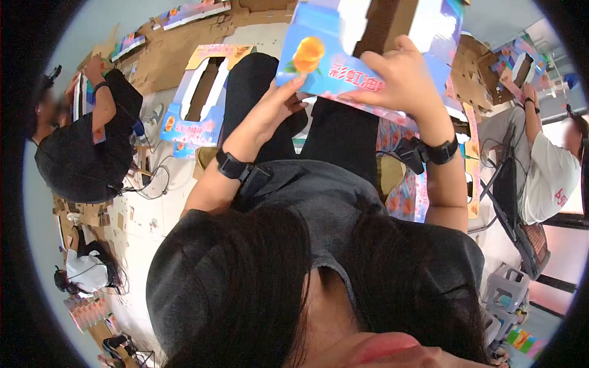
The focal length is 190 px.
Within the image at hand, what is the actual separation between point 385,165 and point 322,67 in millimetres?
335

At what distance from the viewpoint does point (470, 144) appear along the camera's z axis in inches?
21.69

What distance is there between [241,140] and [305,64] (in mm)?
146

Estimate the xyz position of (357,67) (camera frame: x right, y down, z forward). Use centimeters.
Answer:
(6.4, -15.3, 21.3)

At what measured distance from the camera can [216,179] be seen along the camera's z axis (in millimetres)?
285

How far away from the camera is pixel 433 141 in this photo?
217 millimetres

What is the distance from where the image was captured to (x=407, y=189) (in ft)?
1.911

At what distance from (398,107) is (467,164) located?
59.9 centimetres

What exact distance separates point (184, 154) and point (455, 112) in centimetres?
106.1

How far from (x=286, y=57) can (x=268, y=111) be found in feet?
0.269

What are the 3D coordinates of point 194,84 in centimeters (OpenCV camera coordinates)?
(-39.6, -33.7, 49.1)

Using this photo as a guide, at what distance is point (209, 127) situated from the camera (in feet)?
1.607

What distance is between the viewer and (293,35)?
190 mm

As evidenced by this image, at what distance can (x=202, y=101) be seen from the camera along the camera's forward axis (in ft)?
1.635

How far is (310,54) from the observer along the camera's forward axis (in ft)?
0.676

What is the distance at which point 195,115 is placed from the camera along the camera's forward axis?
0.497 m

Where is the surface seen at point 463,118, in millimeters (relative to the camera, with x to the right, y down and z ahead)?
(638, -265, 552)

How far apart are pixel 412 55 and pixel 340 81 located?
10.6 cm
